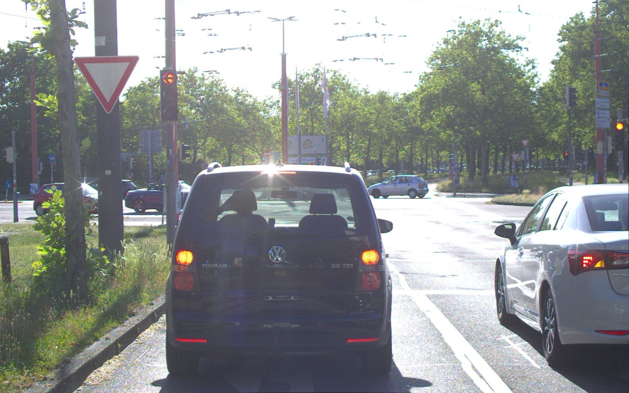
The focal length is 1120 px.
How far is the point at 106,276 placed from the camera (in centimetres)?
1217

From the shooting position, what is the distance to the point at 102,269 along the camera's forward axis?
12.7 metres

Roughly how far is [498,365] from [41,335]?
3.76 metres

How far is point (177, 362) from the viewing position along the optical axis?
8293mm

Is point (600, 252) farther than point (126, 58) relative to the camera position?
No

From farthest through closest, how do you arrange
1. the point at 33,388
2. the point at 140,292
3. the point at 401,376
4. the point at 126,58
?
the point at 126,58
the point at 140,292
the point at 401,376
the point at 33,388

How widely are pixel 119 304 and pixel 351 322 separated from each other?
186 inches

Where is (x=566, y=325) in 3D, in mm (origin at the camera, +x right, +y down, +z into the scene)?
(1955, 1015, 8630)

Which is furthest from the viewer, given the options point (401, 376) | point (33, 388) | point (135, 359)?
point (135, 359)

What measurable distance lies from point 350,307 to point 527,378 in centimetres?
158

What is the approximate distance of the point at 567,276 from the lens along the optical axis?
8.64m

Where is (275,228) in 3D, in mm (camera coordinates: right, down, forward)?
(-321, 304, 9713)

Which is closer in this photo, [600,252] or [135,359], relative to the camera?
[600,252]

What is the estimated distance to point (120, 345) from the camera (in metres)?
9.52

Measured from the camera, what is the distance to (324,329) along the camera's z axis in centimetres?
790

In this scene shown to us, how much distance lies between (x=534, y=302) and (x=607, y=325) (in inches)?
81.0

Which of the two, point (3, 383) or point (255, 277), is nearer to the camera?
point (3, 383)

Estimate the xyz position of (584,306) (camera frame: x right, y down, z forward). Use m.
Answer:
(2.02, 0.84, 8.36)

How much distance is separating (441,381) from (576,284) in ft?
4.14

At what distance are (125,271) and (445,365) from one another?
571 cm

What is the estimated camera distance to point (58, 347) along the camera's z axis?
29.0 feet

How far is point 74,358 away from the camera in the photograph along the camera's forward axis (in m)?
8.60

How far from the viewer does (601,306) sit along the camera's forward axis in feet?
27.0
